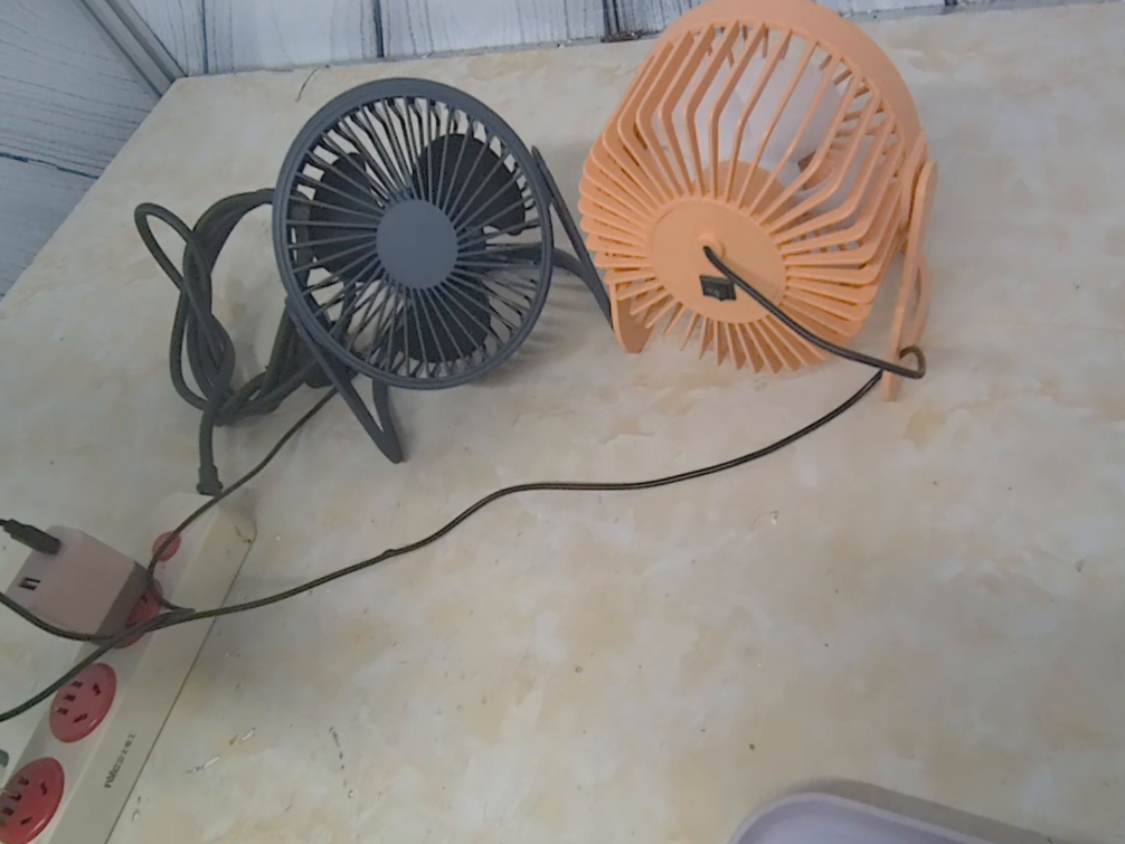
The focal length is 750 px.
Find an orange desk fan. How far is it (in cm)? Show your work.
Location: (759, 155)
Edge pixels: (585, 171), (932, 191)
Size in pixels = √((932 − 585)² + (191 − 171)²) = 348 px
Physical size ≈ 14.5 cm
Distance from the camera = focal length × physical size ÷ size in pixels = 750 × 14.5 ÷ 348 = 31.2 cm
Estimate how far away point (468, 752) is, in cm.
32.2
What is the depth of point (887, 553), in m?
0.305
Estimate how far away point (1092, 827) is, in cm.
24.5
